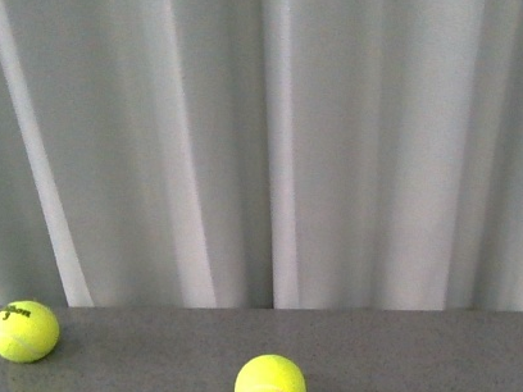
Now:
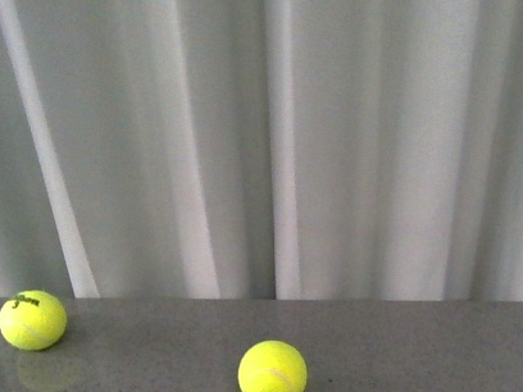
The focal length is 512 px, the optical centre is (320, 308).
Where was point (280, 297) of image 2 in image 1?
[278, 307]
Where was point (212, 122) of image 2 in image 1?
[208, 128]
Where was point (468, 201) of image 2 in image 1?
[470, 209]
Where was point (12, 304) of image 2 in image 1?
[2, 315]
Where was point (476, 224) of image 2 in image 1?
[478, 233]
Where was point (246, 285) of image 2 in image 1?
[243, 293]
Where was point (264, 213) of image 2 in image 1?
[262, 220]
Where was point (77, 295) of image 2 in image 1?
[70, 303]
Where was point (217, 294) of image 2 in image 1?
[213, 303]
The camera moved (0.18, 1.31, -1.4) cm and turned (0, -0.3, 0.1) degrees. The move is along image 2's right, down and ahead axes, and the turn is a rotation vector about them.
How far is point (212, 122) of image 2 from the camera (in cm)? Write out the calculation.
In image 1: (208, 128)
Lens distortion: small
Corrected for the turn = (208, 128) rotated by (0, 0.3, -0.1) degrees = (210, 128)
Disparity in y = 128 - 122 = 6 px, too small to triangulate
Depth: about 59.0 cm
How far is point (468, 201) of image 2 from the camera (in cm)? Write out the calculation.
In image 1: (470, 209)
Lens distortion: small
Corrected for the turn = (470, 209) rotated by (0, 0.3, -0.1) degrees = (473, 209)
Disparity in y = 209 - 201 = 8 px, too small to triangulate
Depth: about 66.1 cm
